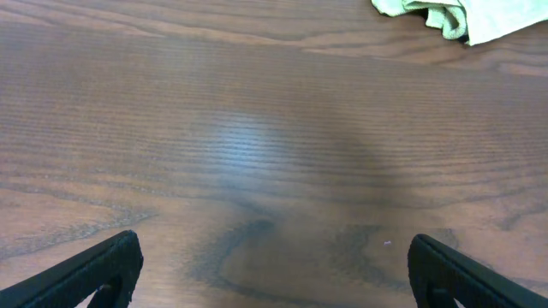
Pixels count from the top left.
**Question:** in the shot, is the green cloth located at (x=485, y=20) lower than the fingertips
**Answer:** no

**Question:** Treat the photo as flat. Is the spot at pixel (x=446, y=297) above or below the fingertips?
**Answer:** below

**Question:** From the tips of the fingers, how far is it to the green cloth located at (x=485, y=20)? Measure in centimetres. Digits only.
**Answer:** 37.3

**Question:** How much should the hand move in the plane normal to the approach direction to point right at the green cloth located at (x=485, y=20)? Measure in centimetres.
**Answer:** right: 24.0, up: 7.9

